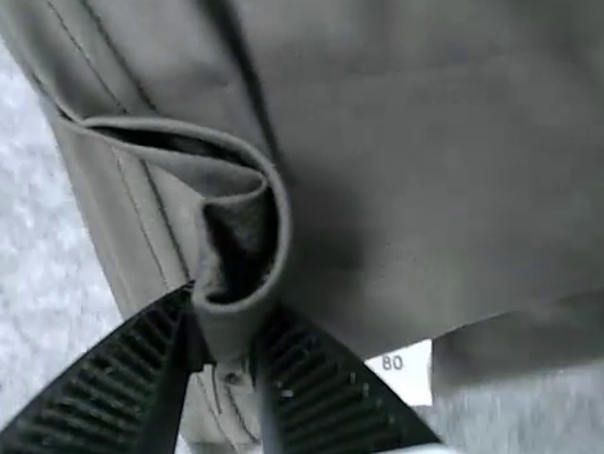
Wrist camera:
Of the small white tag near x=401, y=365 and the surface at x=130, y=155, the one with the larger depth is the small white tag near x=401, y=365.
Of the surface at x=217, y=285 and the surface at x=383, y=194, the one with the larger depth is the surface at x=383, y=194.
Of the surface at x=312, y=222 and the surface at x=122, y=441, the one with the larger depth is the surface at x=312, y=222.
The surface at x=72, y=27 has a depth from the camera of 135 mm.
From the viewpoint of this photo, the surface at x=312, y=101 is 141 mm away.
The real-world distance between the small white tag near x=401, y=365 and the surface at x=312, y=101 is approximately 75 mm.
